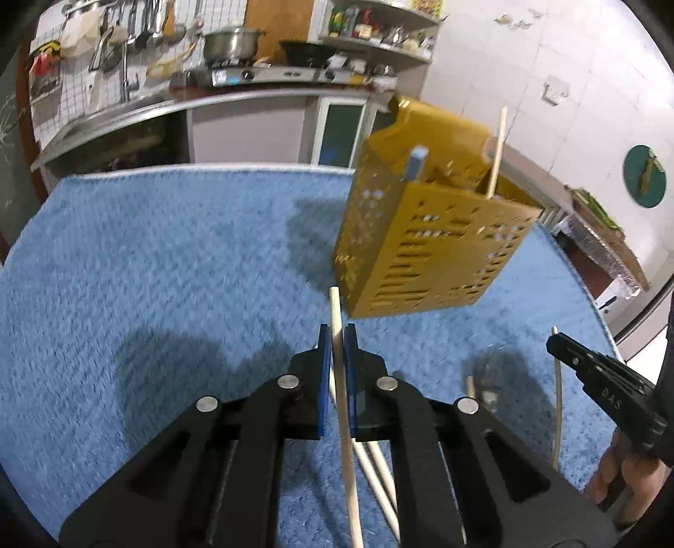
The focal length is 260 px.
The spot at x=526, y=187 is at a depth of 783 millimeters.
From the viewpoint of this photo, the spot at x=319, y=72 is 949 millimeters away.
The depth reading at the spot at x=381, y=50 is 1357 millimeters.
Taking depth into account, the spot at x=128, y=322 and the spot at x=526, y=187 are 1167 millimeters apart.
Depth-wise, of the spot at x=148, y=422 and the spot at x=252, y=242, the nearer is the spot at x=148, y=422.
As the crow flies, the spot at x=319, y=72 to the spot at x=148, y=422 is 1308 millimeters.
